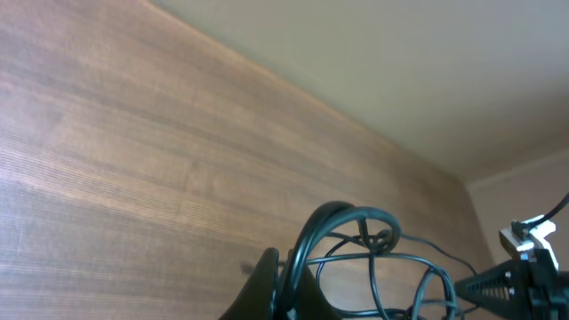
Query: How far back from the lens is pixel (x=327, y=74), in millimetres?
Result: Roughly 645 mm.
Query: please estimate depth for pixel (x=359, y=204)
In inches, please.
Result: I'd say 23.9 in.
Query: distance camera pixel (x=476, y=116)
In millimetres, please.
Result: Close to 741 mm.
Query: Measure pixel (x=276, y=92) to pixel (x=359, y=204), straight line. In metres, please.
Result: Looks like 0.293 m.
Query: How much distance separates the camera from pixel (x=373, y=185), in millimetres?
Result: Maybe 669 mm.
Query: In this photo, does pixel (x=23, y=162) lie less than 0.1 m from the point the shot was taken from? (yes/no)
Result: No.
